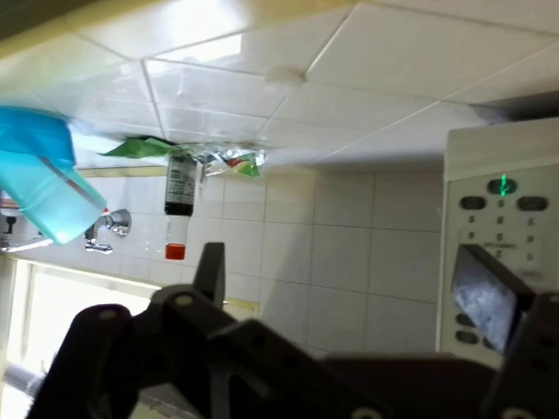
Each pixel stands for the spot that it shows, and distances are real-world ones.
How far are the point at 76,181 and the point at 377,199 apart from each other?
18.07 inches

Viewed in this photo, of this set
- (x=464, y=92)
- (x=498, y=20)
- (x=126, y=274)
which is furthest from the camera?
(x=126, y=274)

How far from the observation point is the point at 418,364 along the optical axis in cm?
9.5

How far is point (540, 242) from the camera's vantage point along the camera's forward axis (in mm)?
292

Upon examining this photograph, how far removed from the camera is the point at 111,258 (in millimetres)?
1090

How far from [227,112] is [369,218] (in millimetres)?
391

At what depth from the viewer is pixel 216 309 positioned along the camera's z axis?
11.0 centimetres

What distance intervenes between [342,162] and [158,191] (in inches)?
21.01

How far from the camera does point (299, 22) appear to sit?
0.715 feet

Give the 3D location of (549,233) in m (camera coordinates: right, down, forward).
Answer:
(0.176, 0.016, 0.289)

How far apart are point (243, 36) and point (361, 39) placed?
64 mm

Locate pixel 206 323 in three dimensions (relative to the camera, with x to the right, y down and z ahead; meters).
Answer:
(-0.018, 0.028, 0.102)

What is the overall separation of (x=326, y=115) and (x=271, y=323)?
523mm

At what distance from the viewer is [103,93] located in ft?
1.185

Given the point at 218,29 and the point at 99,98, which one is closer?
the point at 218,29

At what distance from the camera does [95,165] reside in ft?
3.385

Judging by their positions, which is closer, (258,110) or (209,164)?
(258,110)

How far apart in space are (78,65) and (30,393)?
1289 millimetres

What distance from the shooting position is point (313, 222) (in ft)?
2.547

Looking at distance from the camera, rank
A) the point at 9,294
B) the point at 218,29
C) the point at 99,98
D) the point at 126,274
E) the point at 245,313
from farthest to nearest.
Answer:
the point at 9,294 → the point at 126,274 → the point at 245,313 → the point at 99,98 → the point at 218,29

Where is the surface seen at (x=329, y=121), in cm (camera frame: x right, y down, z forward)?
(4.7, -8.3, 40.7)

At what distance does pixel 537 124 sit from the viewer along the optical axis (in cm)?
29.9

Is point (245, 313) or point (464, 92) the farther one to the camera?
point (245, 313)
